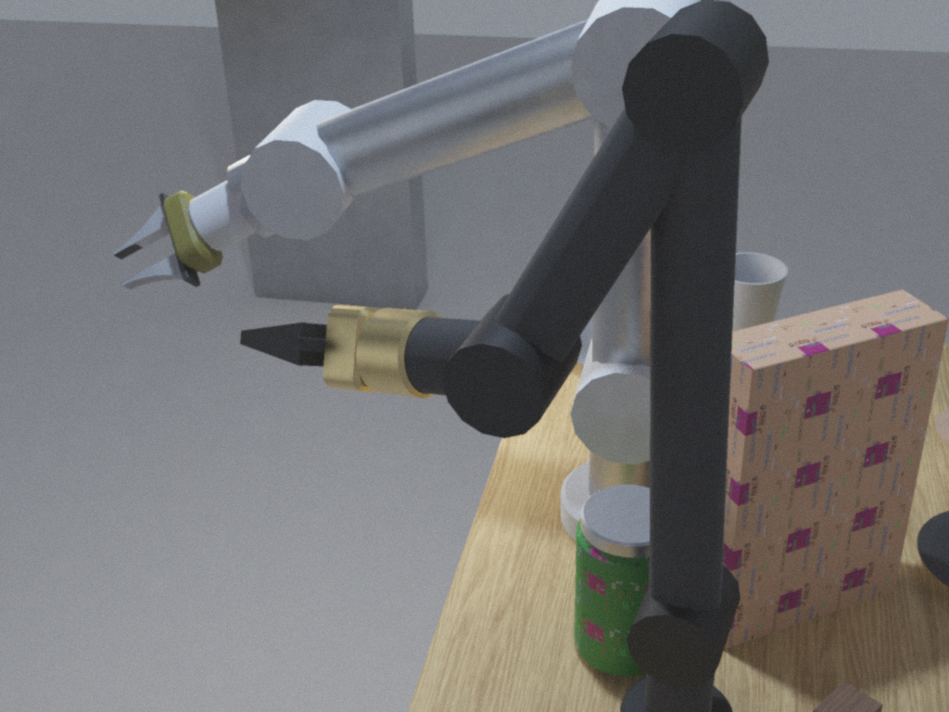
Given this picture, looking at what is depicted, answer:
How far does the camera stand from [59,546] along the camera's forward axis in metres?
2.606

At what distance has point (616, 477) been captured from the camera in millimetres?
1132

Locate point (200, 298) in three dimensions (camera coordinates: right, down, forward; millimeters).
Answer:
(-816, -173, 3579)

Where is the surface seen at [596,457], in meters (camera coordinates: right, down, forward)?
(0.116, 0.096, 1.142)

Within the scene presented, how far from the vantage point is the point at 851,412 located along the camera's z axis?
961mm

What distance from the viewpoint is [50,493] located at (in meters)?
2.770

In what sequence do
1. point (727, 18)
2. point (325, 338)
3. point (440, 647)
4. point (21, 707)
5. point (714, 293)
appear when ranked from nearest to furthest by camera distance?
point (727, 18) → point (714, 293) → point (325, 338) → point (440, 647) → point (21, 707)

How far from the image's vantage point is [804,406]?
3.076 ft

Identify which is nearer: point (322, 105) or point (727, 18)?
point (727, 18)

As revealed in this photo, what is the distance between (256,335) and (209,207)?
0.283 meters

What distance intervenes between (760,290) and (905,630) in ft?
1.581

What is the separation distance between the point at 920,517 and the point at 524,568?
40.0cm

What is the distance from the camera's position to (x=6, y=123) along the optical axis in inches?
194.84

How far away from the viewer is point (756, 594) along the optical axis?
102.5cm

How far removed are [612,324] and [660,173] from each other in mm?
374

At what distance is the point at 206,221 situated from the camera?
3.722ft

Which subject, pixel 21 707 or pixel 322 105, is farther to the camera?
pixel 21 707
